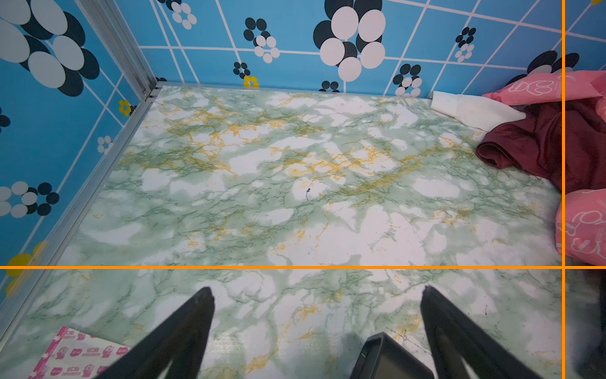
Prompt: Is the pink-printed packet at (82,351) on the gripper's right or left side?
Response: Left

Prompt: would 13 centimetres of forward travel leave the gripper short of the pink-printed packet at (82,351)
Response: No

